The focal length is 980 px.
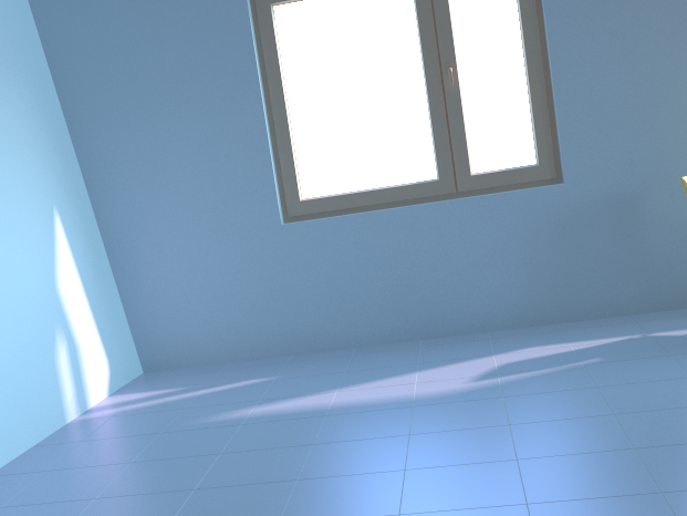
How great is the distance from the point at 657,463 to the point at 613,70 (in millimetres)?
2622

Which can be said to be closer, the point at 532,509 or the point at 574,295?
the point at 532,509

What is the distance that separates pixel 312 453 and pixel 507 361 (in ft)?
4.39

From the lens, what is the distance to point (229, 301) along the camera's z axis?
17.5 feet

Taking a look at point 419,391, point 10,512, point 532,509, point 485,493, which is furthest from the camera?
point 419,391

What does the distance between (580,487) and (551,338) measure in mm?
2087

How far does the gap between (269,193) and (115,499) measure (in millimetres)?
2354

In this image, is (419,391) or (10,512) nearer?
(10,512)

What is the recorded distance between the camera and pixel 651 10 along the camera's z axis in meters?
4.96

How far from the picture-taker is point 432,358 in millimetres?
4773

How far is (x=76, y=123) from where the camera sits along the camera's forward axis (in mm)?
5319

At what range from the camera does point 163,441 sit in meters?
3.91

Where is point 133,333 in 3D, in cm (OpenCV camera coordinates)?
(-118, 42, 542)

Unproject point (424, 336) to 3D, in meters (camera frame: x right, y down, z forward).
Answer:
(0.43, 0.42, 5.26)

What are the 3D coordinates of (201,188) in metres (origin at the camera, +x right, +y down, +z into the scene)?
(-0.77, -0.37, 5.29)

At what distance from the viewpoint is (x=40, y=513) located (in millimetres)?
3205

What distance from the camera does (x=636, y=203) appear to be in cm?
507

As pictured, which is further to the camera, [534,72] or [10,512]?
[534,72]

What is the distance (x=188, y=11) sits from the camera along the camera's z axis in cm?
519

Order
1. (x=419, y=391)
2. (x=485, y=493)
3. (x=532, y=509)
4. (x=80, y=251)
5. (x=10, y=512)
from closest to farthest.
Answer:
(x=532, y=509) < (x=485, y=493) < (x=10, y=512) < (x=419, y=391) < (x=80, y=251)

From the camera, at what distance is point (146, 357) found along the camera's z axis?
5431 millimetres

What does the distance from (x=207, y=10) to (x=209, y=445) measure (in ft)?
8.16

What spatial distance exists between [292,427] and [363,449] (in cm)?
49
